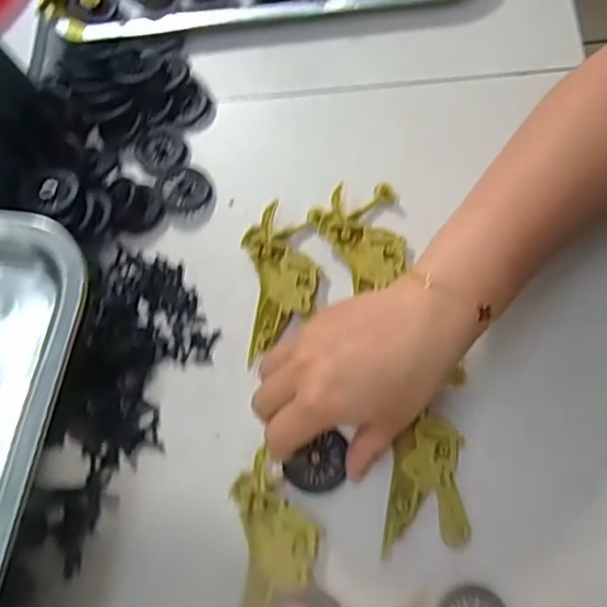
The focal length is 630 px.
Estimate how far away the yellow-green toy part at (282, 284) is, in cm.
40.3
